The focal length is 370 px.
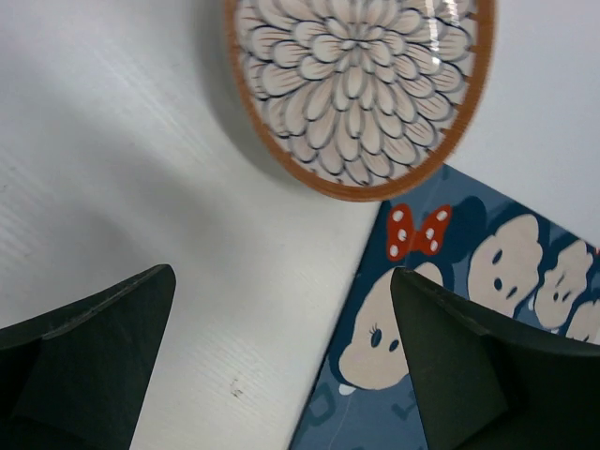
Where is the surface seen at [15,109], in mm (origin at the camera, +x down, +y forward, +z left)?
(-57, 170, 132)

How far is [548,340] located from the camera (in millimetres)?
73

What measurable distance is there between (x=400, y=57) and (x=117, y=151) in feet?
0.663

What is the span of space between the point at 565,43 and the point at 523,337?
42.0cm

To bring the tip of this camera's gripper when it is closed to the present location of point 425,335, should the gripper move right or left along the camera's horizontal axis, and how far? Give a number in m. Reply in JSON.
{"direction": "right", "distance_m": 0.045}

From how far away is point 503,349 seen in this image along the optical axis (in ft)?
0.226

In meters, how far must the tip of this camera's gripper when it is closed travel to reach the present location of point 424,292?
0.058

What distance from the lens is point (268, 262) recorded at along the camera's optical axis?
26.0 cm

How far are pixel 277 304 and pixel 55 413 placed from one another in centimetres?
20.0

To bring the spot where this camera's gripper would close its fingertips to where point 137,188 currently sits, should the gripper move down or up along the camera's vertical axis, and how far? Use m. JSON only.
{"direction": "up", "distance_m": 0.040}

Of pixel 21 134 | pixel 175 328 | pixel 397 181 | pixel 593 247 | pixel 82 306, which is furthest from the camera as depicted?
pixel 593 247

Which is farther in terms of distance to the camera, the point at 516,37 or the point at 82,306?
the point at 516,37

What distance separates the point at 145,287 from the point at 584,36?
0.483 meters

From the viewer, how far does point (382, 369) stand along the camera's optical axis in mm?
354

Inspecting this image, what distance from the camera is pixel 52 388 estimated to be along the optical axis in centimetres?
7.6

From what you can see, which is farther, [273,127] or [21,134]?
[273,127]

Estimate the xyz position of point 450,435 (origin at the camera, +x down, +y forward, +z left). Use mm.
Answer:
(53, 93, -40)

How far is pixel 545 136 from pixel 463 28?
19.9cm

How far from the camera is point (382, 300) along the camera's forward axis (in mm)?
326

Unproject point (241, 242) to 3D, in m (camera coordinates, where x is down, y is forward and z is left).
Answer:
(0.008, 0.246, 0.037)

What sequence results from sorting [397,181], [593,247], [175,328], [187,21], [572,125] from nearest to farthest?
[187,21] → [175,328] → [397,181] → [572,125] → [593,247]

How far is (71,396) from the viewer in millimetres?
82

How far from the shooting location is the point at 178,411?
25.7 centimetres

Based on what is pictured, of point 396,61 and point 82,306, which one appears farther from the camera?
point 396,61

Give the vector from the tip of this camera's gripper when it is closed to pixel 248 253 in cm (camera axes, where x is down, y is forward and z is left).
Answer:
(-0.1, 10.1, 2.7)

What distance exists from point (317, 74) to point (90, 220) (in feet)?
0.533

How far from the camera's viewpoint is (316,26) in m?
0.227
